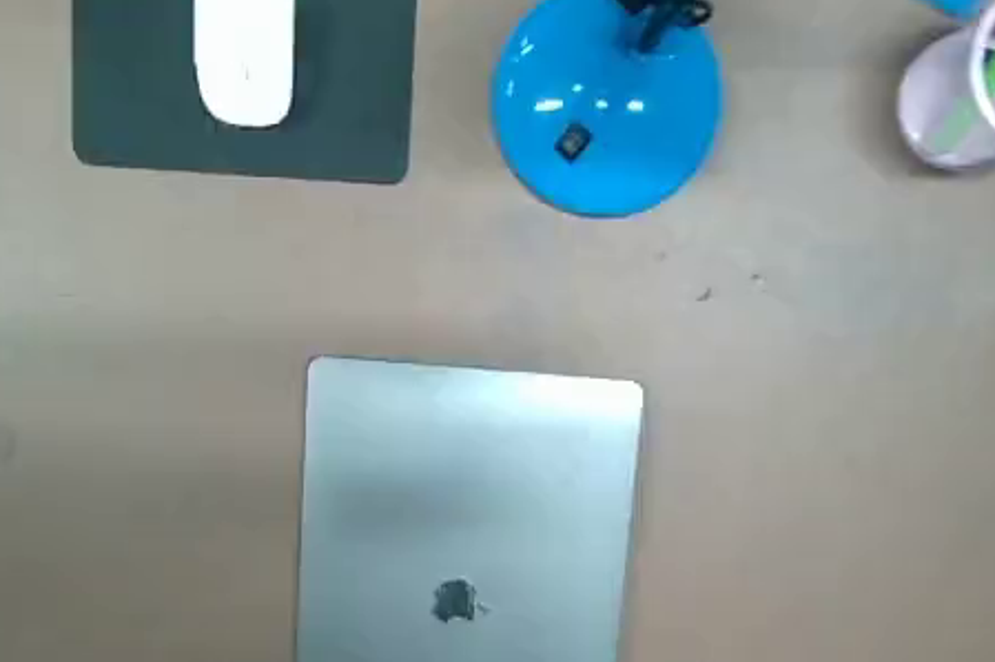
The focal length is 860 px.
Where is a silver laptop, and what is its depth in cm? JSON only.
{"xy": [466, 492], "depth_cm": 55.5}
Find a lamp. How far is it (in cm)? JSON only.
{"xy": [603, 96], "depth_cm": 50.9}
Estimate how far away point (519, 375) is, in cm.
54.3
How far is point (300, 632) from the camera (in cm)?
57.0
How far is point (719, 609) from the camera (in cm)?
56.7
